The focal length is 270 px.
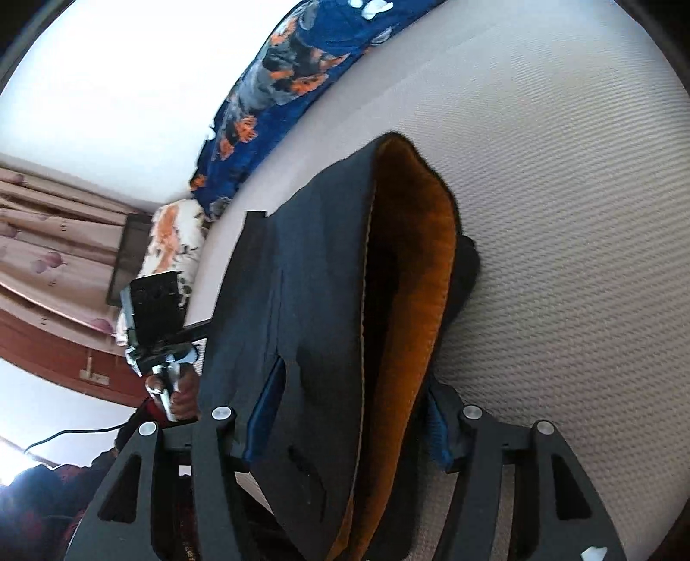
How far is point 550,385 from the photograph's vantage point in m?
0.07

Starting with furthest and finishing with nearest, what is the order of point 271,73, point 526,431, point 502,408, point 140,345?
point 271,73, point 140,345, point 502,408, point 526,431

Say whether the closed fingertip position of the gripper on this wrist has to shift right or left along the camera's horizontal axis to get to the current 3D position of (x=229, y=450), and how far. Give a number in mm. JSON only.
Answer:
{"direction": "left", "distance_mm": 34}

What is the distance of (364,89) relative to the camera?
0.26 m

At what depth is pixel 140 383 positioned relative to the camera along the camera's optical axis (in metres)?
1.04

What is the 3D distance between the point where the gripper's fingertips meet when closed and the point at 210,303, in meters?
0.48

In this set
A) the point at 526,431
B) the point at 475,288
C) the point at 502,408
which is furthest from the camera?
the point at 475,288

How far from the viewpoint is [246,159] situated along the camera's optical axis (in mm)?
522

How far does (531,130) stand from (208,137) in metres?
0.81

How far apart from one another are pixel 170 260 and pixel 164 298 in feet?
2.18

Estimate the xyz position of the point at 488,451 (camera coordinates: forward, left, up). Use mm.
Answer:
(55, -40, -44)

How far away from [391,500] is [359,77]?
44.0 cm

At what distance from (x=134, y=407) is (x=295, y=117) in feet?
4.95

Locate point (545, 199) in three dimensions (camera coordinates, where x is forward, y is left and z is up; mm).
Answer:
(88, -91, 42)

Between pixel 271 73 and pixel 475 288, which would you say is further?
pixel 271 73

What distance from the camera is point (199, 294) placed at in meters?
0.65

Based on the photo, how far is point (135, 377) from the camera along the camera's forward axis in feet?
3.37

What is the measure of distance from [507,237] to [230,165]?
633 mm

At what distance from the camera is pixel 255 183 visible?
497 mm

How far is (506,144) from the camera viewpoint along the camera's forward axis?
0.11 metres

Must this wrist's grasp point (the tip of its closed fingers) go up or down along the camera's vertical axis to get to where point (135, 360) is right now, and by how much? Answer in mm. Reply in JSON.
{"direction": "down", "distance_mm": 35}

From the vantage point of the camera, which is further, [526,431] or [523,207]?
[523,207]

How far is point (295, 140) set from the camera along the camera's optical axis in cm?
38.6

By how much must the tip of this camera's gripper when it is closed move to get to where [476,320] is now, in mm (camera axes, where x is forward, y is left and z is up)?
(-24, -57, 24)

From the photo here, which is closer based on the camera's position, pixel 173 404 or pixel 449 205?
pixel 449 205

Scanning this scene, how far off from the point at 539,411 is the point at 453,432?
1.59 inches

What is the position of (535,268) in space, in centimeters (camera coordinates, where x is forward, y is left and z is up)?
(8.8, -7.9, 1.0)
